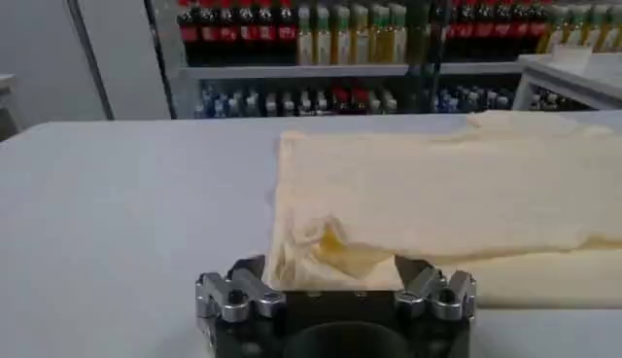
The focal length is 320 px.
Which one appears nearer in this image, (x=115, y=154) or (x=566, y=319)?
(x=566, y=319)

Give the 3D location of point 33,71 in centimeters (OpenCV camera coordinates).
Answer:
(-148.3, -59.5, 169.7)

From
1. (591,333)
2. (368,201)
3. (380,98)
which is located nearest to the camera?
(591,333)

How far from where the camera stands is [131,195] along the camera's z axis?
35.5 centimetres

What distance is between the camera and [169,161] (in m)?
0.422

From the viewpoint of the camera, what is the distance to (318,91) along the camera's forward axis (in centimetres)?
141.5

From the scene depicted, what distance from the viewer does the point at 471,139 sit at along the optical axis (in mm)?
480

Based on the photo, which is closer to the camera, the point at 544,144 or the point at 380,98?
the point at 544,144

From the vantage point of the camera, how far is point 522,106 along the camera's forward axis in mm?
1138

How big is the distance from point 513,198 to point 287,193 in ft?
0.813

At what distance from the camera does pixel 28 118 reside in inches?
71.43

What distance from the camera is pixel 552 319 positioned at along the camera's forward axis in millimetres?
220

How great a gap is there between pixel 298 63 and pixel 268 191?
0.988m

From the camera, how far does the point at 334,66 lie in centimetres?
122.1

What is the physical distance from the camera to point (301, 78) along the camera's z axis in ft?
4.718

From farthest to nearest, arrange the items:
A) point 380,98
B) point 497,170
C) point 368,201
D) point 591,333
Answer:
point 380,98, point 497,170, point 368,201, point 591,333

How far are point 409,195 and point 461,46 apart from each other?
1.153m

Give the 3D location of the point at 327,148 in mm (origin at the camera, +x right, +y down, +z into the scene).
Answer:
(21, -50, 457)

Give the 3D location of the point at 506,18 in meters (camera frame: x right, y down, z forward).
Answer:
(0.738, -0.622, 1.204)

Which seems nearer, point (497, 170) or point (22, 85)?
point (497, 170)

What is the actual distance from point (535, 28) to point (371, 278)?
143.1cm

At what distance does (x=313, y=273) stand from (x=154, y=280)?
4.95 inches

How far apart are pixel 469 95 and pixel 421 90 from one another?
266 mm
